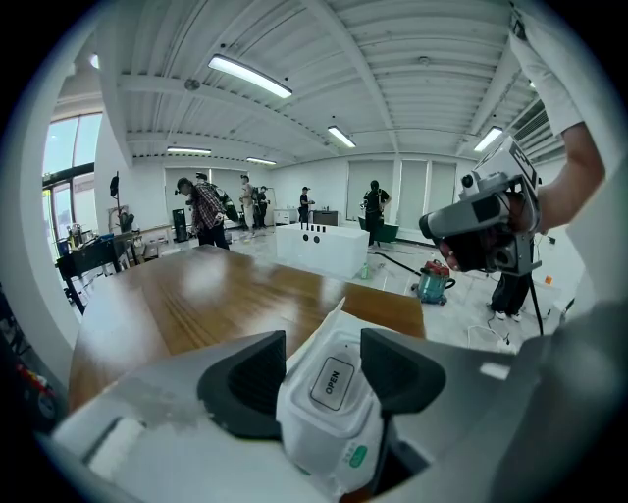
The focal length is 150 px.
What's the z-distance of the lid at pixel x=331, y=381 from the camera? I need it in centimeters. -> 9.9 cm
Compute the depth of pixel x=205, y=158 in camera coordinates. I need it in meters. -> 3.796 m
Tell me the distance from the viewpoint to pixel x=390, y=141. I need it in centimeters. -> 319.1 cm
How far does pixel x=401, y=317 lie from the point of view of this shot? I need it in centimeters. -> 25.0 cm
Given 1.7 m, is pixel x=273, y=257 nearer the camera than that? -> no
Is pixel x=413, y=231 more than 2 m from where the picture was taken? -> yes
